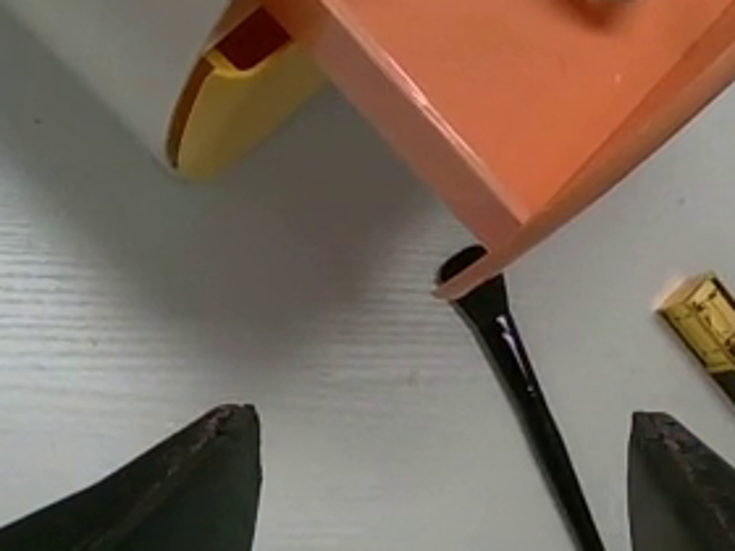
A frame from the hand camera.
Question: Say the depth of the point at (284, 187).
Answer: 42.0 cm

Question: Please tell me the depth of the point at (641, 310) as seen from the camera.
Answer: 45.4 cm

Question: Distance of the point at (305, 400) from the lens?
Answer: 40.6 cm

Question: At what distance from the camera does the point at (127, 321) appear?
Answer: 39.4 cm

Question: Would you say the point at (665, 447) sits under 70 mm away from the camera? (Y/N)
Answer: N

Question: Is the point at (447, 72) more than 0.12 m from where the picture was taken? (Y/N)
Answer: Y

